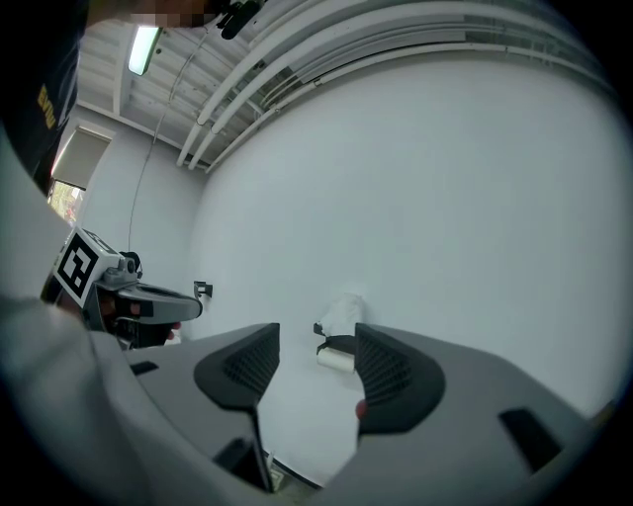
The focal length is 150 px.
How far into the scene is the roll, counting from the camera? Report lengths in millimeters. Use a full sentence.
By my estimate, the roll is 366 millimeters from the camera.
